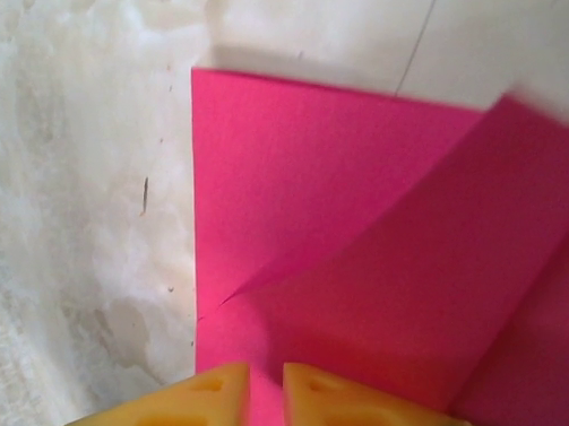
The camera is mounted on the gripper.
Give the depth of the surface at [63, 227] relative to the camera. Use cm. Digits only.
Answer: 16.3
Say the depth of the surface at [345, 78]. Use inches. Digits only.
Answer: 2.8
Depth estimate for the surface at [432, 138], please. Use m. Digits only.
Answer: 0.063
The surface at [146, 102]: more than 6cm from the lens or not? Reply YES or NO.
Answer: YES
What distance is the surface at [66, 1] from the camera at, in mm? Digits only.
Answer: 125
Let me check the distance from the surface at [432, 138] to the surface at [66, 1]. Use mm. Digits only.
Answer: 116
